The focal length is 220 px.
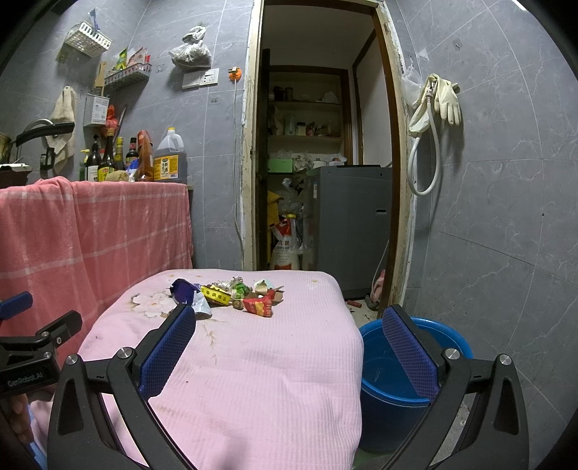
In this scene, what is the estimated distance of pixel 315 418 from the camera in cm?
17.1

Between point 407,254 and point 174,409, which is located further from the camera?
point 407,254

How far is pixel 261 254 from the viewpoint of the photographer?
175.9cm

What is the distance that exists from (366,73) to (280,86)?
89.0 centimetres

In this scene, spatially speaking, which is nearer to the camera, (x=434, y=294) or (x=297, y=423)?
(x=297, y=423)

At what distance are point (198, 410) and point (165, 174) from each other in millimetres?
820

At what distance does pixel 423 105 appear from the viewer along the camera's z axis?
650 millimetres

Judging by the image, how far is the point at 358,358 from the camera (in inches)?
10.12

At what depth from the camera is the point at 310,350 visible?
0.851 ft

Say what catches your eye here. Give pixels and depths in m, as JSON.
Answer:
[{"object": "blue bucket", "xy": [390, 376], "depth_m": 0.471}]

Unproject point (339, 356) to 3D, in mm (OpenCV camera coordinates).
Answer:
(68, 148, 252)

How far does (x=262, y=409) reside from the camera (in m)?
0.170

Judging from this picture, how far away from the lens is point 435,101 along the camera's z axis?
0.580 metres

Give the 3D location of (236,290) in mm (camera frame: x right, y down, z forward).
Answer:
(-92, 89, 389)

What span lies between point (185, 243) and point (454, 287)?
106.0 centimetres

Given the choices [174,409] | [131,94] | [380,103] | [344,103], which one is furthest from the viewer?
[344,103]

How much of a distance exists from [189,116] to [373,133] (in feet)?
4.528

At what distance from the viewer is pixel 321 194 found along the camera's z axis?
1.210 meters
